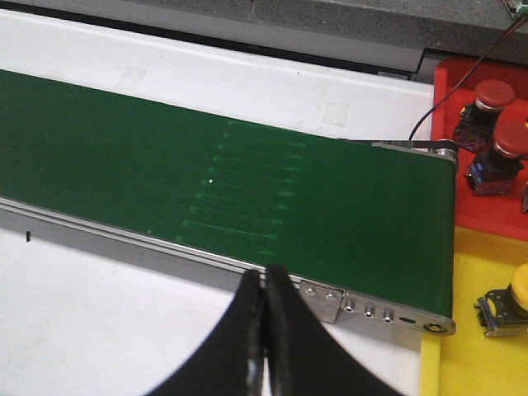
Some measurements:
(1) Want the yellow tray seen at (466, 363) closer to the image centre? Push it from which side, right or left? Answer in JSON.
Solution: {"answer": "right"}
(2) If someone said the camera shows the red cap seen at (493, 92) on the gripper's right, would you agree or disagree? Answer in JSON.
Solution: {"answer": "agree"}
